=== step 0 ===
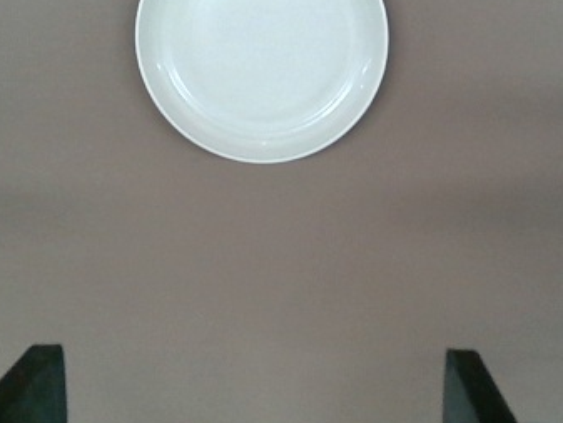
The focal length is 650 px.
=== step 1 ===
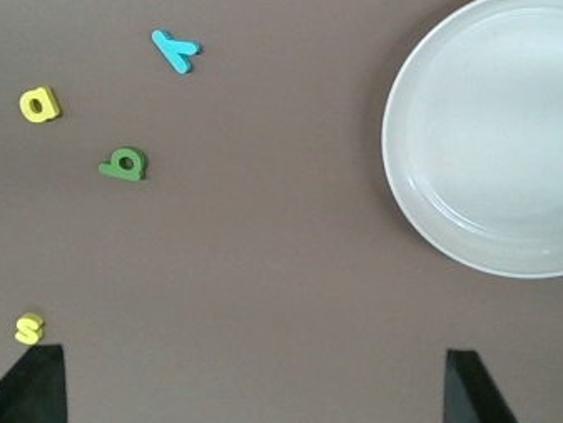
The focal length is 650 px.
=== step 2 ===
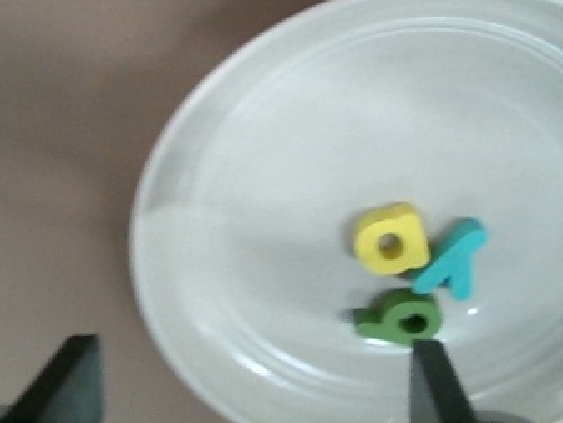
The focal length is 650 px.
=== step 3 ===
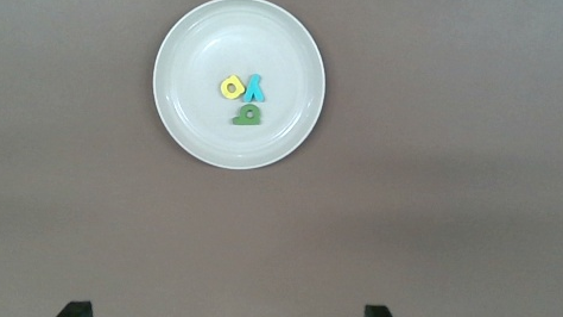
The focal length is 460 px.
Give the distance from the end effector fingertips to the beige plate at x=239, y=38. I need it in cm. 41.7 cm
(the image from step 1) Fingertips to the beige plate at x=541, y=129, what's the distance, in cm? 32.5 cm
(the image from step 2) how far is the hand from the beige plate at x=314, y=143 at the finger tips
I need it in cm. 8.1 cm
